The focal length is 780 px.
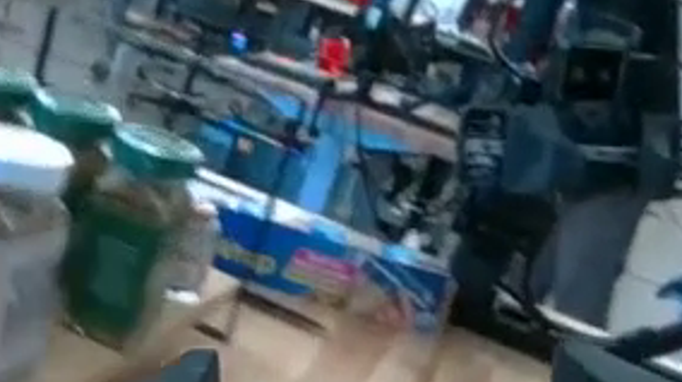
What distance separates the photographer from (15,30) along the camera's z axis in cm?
443.8

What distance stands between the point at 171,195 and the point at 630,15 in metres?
0.363

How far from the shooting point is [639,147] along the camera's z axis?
55.0 centimetres

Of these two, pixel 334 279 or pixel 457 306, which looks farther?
pixel 457 306

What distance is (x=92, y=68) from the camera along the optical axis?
461.5cm

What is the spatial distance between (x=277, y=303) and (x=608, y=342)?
320 millimetres

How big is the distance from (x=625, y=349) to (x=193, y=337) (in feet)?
1.338

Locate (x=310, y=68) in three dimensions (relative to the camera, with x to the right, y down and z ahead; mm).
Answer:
(-101, -397, 2589)

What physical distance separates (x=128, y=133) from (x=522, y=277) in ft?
1.516

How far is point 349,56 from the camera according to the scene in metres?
2.763

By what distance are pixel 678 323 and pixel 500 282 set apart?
0.540ft

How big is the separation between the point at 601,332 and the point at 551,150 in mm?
311

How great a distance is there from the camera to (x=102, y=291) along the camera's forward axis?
0.382 meters

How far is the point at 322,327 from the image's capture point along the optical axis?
62.1cm

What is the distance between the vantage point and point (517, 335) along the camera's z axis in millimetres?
728

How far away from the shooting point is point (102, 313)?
385mm

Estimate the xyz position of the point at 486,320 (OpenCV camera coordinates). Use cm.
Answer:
(13.8, 12.4, 73.8)

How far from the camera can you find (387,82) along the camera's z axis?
269.4 centimetres

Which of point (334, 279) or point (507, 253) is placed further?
point (507, 253)

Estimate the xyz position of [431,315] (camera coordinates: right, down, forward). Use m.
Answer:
(0.079, 0.111, 0.683)
